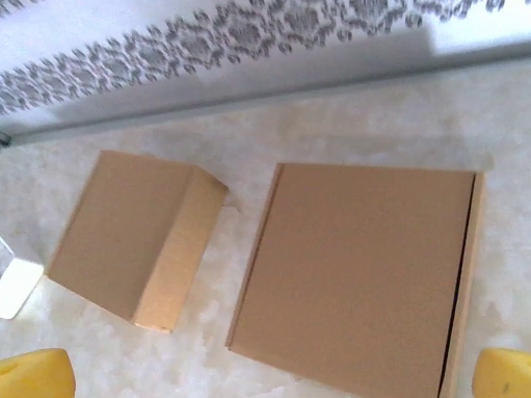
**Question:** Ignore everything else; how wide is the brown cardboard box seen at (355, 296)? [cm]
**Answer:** 15.3 centimetres, roughly.

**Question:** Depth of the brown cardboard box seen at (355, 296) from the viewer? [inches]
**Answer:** Estimated at 10.5 inches.

